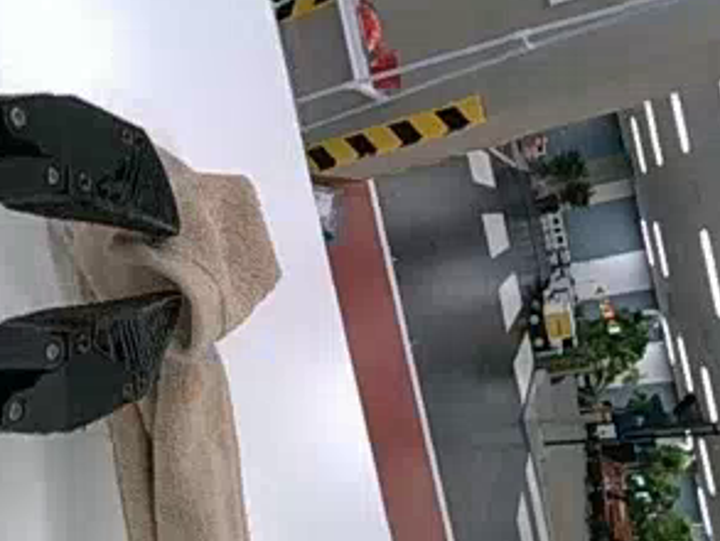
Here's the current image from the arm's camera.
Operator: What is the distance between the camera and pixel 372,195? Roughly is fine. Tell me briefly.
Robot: Estimated at 3.1 m.
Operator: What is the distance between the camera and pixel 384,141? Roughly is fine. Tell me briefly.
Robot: Estimated at 2.1 m.
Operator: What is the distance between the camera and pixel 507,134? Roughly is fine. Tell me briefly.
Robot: Estimated at 2.4 m.
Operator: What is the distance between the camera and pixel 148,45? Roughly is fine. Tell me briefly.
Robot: Estimated at 0.4 m.
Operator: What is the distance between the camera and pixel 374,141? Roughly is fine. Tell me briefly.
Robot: Estimated at 2.1 m.
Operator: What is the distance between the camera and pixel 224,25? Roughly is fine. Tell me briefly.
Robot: Estimated at 0.5 m.
